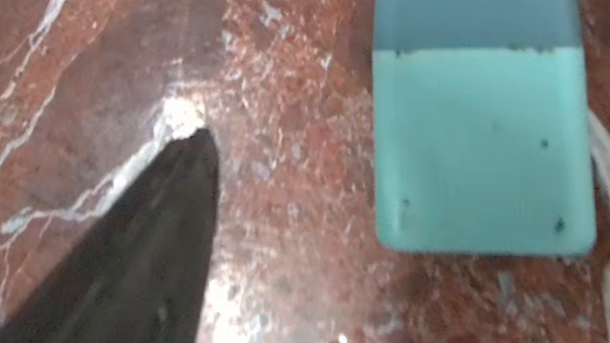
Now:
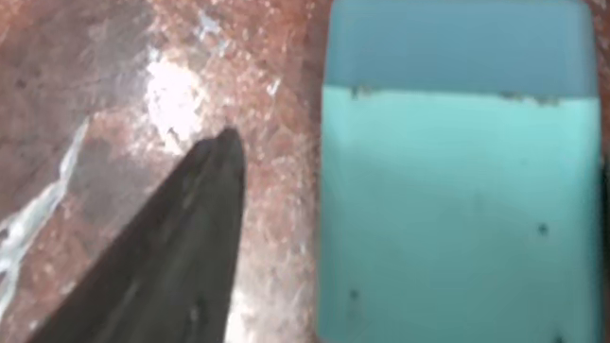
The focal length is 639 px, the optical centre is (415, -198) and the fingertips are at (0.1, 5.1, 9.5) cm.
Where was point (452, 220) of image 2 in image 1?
[477, 143]
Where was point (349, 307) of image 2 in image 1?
[403, 212]
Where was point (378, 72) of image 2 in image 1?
[415, 36]
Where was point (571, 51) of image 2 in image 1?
[561, 12]
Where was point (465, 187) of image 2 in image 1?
[485, 118]
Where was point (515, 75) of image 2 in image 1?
[520, 32]
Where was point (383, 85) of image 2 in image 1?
[419, 46]
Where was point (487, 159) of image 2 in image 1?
[501, 96]
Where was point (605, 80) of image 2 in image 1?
[591, 45]
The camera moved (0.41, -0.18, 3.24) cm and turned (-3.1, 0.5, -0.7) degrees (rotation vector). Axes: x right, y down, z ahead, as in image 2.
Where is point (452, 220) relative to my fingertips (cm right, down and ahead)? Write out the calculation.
Match in image 1: (477, 143)
Lens distortion: small
Without the rotation = (477, 143) rotated by (3.1, -0.5, 0.7) degrees = (466, 100)
Disparity in y = 100 − 220 = -120 px
Pixels from centre = 100 − (-198) = 298 px
Depth = (focal length × move down − pixels from centre × move ahead) ÷ disparity = (639 × (-0.18) − 298 × 3.24) ÷ (-120) = (-115.02 − 965.52) ÷ (-120) = -1080.54 ÷ (-120) = 9.0 cm
Right of the camera ≈ 0.5 cm
Down from the camera ≈ 5.5 cm
From the fingertips = (right, down, depth) − fingertips = (0.5, 5.5, 9.0) − (0.1, 5.1, 9.5) = (0.4, 0.4, -0.5) cm
Between the fingers? yes
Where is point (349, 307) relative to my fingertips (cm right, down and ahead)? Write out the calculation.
Match in image 1: (403, 212)
Lens distortion: small
Without the rotation = (403, 212) rotated by (3.1, -0.5, 0.7) degrees = (393, 165)
Disparity in y = 165 − 307 = -142 px
Pixels from centre = 165 − (-198) = 363 px
Depth = (focal length × move down − pixels from centre × move ahead) ÷ disparity = (639 × (-0.18) − 363 × 3.24) ÷ (-142) = (-115.02 − 1176.12) ÷ (-142) = -1291.14 ÷ (-142) = 9.1 cm
Right of the camera ≈ -0.9 cm
Down from the camera ≈ 6.7 cm
From the fingertips = (right, down, depth) − fingertips = (-0.9, 6.7, 9.1) − (0.1, 5.1, 9.5) = (-1.0, 1.6, -0.4) cm
Between the fingers? maybe
